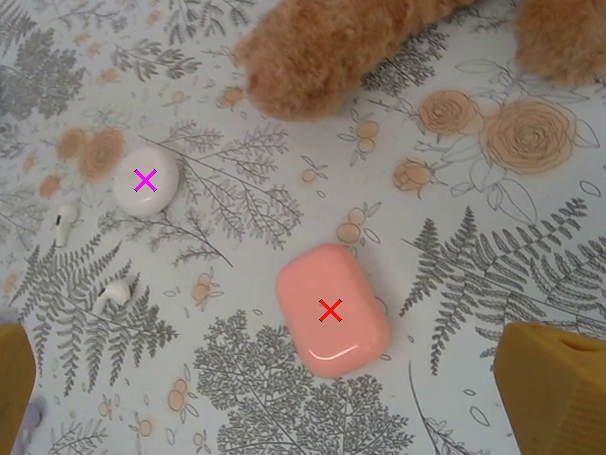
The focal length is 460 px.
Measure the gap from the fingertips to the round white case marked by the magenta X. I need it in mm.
222 millimetres
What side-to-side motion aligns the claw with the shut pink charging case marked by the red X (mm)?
right: 31 millimetres
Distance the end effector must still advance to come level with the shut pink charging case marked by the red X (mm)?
95 millimetres
